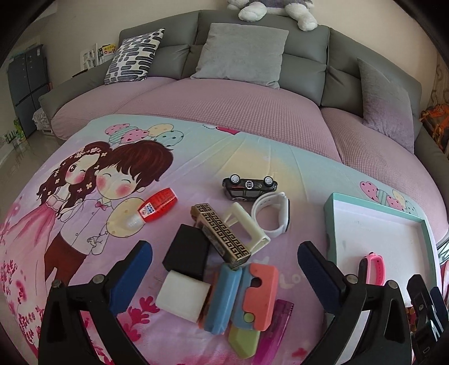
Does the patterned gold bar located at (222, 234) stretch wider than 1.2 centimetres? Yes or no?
yes
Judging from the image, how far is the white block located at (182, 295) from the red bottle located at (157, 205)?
11.3 centimetres
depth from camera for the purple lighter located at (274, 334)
12.2 centimetres
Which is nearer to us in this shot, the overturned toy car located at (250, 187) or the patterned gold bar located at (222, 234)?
the patterned gold bar
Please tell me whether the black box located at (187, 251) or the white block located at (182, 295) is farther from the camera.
the black box
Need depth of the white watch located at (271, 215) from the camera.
22.3 centimetres
